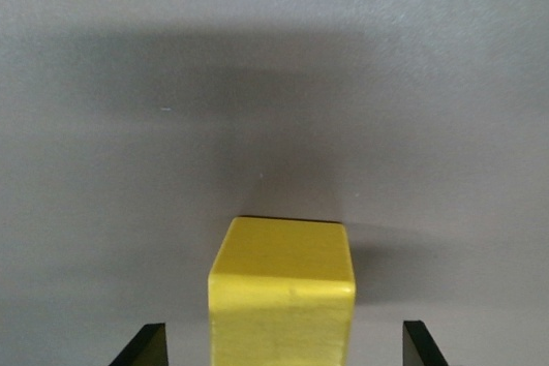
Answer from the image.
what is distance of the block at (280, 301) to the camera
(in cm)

13.4 cm

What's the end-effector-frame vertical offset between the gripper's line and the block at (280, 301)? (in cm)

2.4 cm up

